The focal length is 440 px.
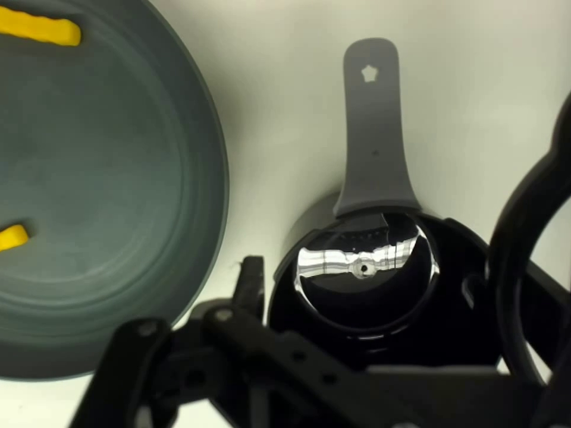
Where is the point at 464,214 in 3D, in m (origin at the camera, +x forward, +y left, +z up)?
(0.274, -0.113, -0.001)

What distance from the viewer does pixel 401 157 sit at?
193 mm

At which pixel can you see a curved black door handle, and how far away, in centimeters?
(529,214), 14.3 centimeters

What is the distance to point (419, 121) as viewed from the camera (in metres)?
0.26

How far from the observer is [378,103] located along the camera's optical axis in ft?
0.62

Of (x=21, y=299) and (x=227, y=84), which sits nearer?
(x=227, y=84)

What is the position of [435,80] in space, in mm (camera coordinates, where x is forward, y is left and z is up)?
(256, -88, 79)

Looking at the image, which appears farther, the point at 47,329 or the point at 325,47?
the point at 47,329

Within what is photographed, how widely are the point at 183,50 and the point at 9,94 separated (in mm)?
118

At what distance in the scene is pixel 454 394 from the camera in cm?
8.8

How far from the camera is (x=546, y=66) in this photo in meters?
0.25

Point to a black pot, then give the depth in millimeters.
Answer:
(375, 155), 193 millimeters

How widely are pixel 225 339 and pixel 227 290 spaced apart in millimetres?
189

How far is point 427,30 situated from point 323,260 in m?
0.15

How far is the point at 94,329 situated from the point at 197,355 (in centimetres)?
20.6

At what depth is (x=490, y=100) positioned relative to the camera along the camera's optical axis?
0.26 metres

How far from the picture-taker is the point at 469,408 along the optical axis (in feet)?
0.28

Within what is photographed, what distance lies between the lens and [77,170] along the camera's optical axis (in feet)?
0.89
